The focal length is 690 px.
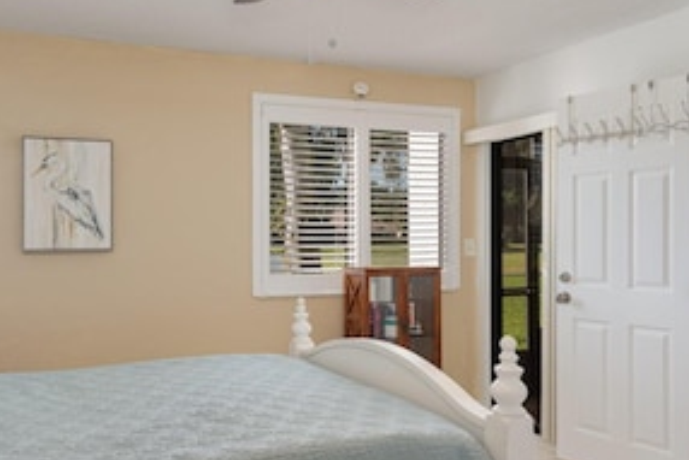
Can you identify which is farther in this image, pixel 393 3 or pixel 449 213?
pixel 449 213

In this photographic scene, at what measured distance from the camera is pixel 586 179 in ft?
13.2

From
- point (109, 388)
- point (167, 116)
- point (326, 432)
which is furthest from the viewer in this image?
point (167, 116)

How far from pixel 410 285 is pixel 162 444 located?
2.91 metres

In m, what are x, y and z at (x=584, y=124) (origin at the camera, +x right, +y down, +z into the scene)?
(1.32, -0.58, 4.00)

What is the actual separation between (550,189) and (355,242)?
128cm

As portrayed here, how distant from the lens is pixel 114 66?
393 cm

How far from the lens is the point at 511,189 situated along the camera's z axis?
16.3 ft

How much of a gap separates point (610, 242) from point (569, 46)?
1277mm

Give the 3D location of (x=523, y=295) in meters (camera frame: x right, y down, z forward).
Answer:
(1.23, 0.46, 4.94)

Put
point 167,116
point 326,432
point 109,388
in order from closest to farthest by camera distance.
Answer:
point 326,432 → point 109,388 → point 167,116

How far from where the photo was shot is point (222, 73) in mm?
4250

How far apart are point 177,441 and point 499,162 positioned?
3652mm

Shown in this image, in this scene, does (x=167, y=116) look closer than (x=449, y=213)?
Yes

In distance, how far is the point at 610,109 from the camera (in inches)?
152

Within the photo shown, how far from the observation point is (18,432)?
1949 mm

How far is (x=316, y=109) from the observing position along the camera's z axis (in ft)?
14.9

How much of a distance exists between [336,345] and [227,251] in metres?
1.50

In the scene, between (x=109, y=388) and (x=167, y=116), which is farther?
(x=167, y=116)

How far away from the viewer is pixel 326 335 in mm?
4554

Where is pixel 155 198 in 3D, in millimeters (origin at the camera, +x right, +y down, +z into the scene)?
(-1128, -181, 4014)

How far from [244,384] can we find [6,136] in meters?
2.12

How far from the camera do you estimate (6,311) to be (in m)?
3.62
